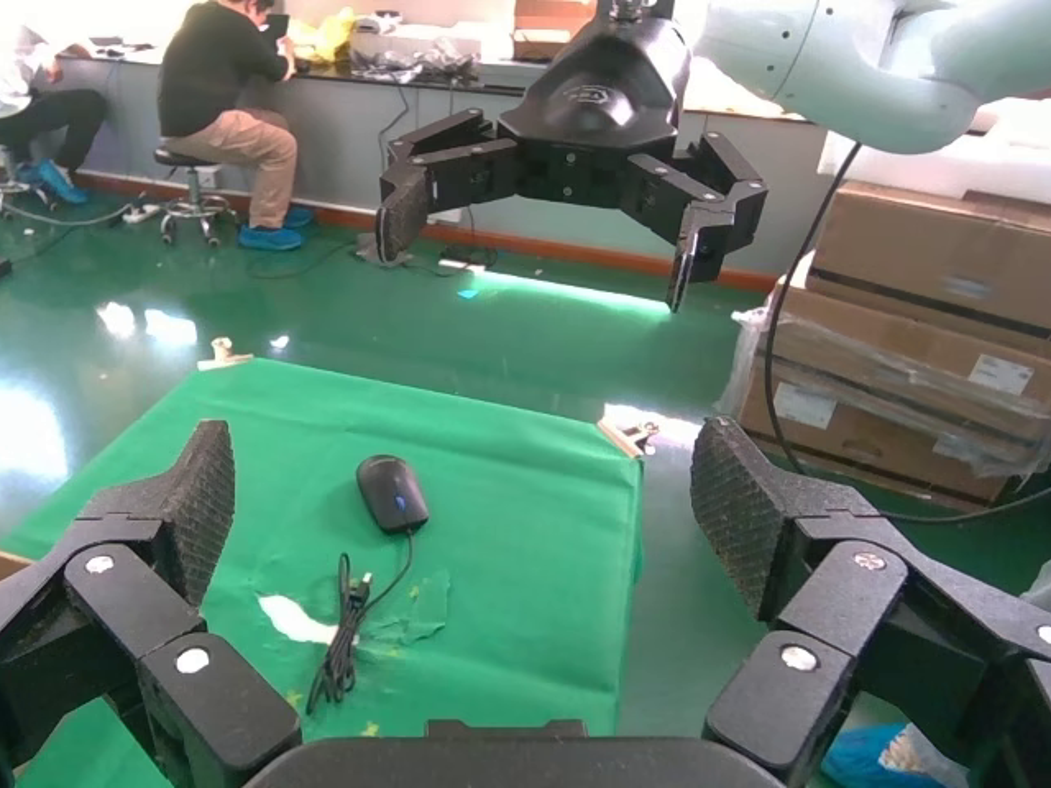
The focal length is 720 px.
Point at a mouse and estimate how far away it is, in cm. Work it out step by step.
Pixel: (391, 493)
Opposite edges: (364, 504), (420, 484)
Size in pixels = sqrt((420 - 364)**2 + (504 - 484)**2) = 59 px
Actual size ~ 6.1 cm
Depth = focal length * actual size / size in pixels = 720 * 6.1 / 59 = 74.4 cm
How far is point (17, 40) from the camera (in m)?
3.500
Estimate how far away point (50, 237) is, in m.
3.502
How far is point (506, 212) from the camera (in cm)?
332.8
